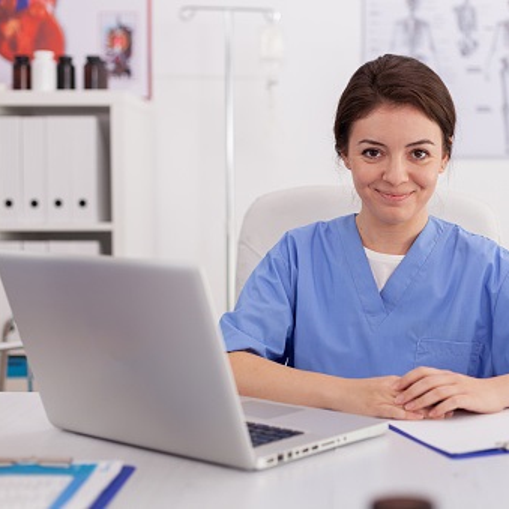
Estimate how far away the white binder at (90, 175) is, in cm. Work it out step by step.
Opposite edges: (85, 116), (90, 222)
True size ~ 27.6 cm
Size in pixels = sqrt((90 - 85)**2 + (222 - 116)**2) = 106 px
Focal length ~ 1010 px
Distance = focal length * true size / size in pixels = 1010 * 27.6 / 106 = 263.0 cm
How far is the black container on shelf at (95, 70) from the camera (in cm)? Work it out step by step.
Opposite edges: (95, 55), (95, 89)
True size ~ 9.0 cm
Size in pixels = 89 - 55 = 34 px
Distance = focal length * true size / size in pixels = 1010 * 9.0 / 34 = 267.4 cm
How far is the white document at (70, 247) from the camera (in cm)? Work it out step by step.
Opposite edges: (48, 247), (100, 247)
True size ~ 13.9 cm
Size in pixels = 100 - 48 = 52 px
Distance = focal length * true size / size in pixels = 1010 * 13.9 / 52 = 270.0 cm
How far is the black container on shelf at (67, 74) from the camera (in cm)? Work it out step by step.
Opposite edges: (65, 54), (65, 89)
True size ~ 9.3 cm
Size in pixels = 89 - 54 = 35 px
Distance = focal length * true size / size in pixels = 1010 * 9.3 / 35 = 268.4 cm
